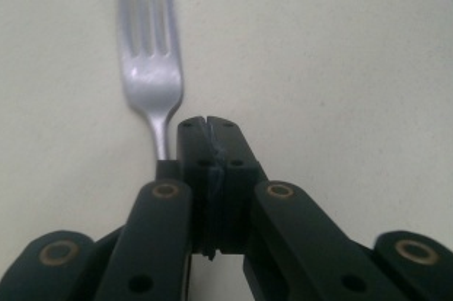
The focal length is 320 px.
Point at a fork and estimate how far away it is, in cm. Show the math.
Position in the image: (152, 66)
Edges: (123, 81), (182, 75)
Span in the image = sqrt((182 - 123)^2 + (81 - 75)^2) = 59 px
Actual span ≈ 2.3 cm
Distance from the camera = focal length * actual span / span in the image = 320 * 2.3 / 59 = 12.5 cm
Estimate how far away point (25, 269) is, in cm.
5.8
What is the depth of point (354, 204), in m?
0.132
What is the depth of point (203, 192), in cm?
8.5
